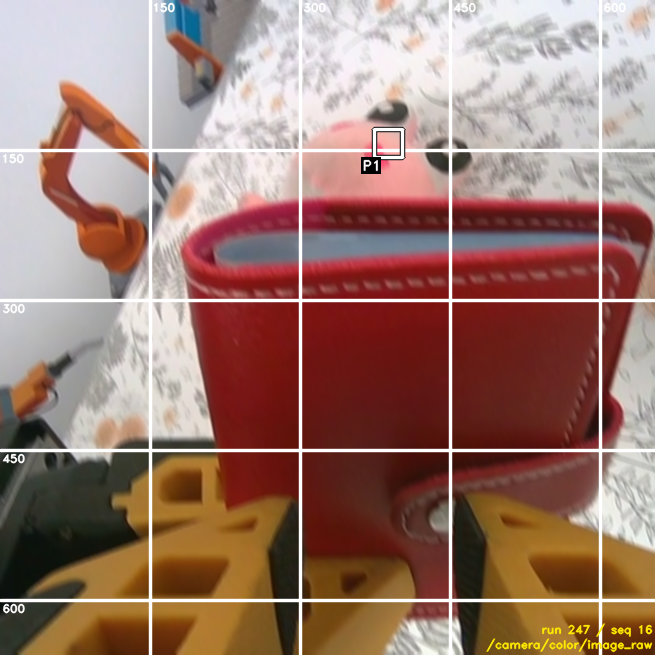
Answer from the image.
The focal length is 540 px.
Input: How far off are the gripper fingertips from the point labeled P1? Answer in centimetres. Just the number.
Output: 26.0
